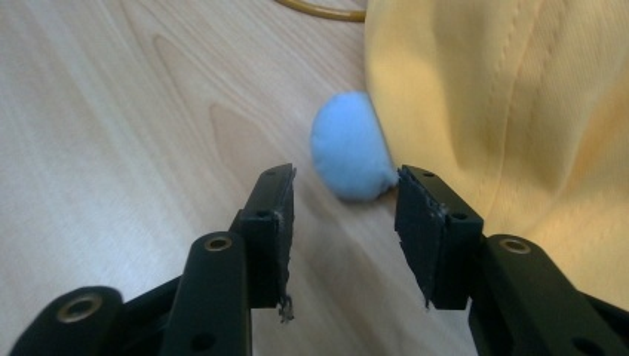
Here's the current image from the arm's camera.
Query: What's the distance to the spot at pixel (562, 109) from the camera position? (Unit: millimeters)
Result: The spot at pixel (562, 109) sits about 105 millimeters away.
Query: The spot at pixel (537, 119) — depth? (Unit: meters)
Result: About 0.111 meters from the camera.
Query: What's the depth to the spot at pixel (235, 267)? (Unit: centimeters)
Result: Maybe 6.3 centimeters.
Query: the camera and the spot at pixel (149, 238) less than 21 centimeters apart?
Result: Yes.
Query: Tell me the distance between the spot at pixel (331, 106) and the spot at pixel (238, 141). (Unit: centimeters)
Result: That's roughly 4.9 centimeters.
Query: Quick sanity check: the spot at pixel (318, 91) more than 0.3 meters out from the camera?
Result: No.
